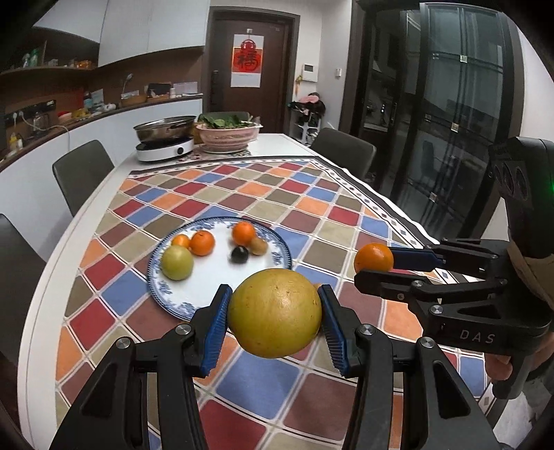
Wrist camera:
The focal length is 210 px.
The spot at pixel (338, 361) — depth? roughly 0.072 m
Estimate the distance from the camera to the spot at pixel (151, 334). roughly 0.207 m
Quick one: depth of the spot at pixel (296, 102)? roughly 1.950 m
